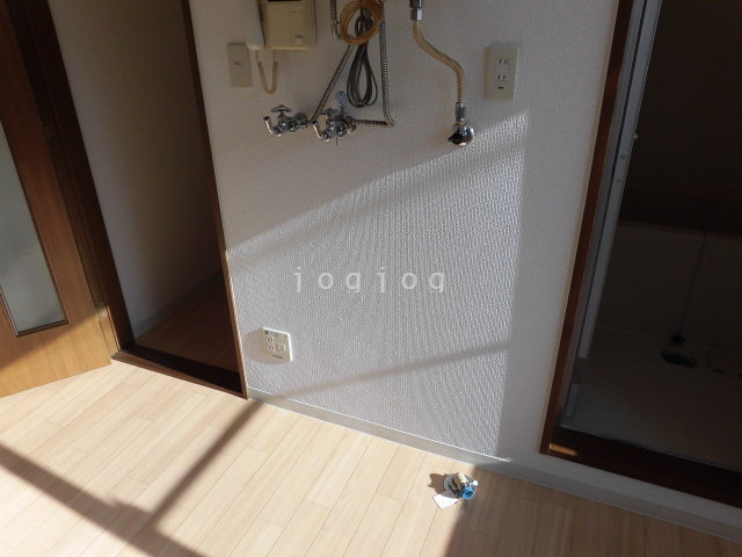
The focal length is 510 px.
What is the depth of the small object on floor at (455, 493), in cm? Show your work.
Edges: (433, 498), (478, 481)
Actual size ≈ 15.3 cm
Size in pixels = √((478 − 433)² + (498 − 481)²) = 48 px
Distance from the camera = focal length × actual size / size in pixels = 510 × 15.3 / 48 = 162.6 cm
